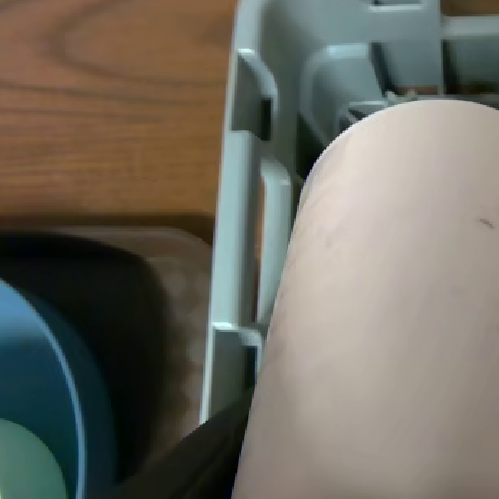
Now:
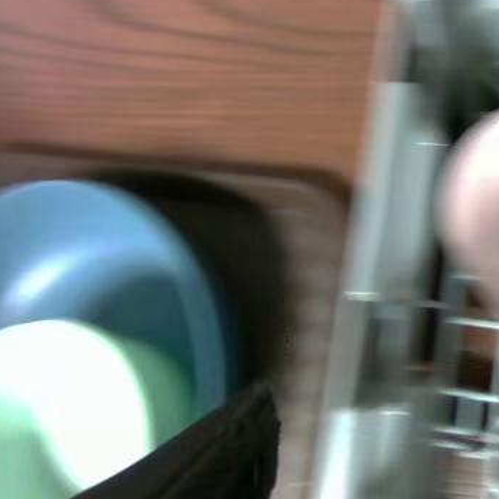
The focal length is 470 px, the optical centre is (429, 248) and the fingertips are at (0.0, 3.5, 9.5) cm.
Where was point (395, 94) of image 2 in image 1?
[238, 142]
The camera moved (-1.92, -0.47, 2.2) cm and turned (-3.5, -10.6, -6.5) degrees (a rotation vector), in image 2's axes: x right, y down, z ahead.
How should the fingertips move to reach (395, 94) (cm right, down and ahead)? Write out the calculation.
In image 1: (238, 142)
Lens distortion: small
With the camera's turn undone = (238, 142) rotated by (3.5, 10.6, 6.5) degrees = (345, 102)
Disparity in x = 345 - 395 = -50 px
Pixels from centre = 345 - 429 = -84 px
Depth = (focal length * move right - pixels from centre * move ahead) / disparity = (470 * (-1.92) - (-84) * 2.2) / (-50) = (-902.4 - (-184.8)) / (-50) = -717.6 / (-50) = 14.4 cm
Right of the camera = (x - centre x) * depth / focal length = (395 - 429) * 14.4 / 470 = -1.0 cm
Down from the camera = (y - centre y) * depth / focal length = (94 - 248) * 14.4 / 470 = -4.7 cm
Offset = (right, down, depth) - fingertips = (-1.0, -4.7, 14.4) - (0.0, 3.5, 9.5) = (-1.0, -8.2, 4.9) cm
Would the fingertips close on that exact spot? no
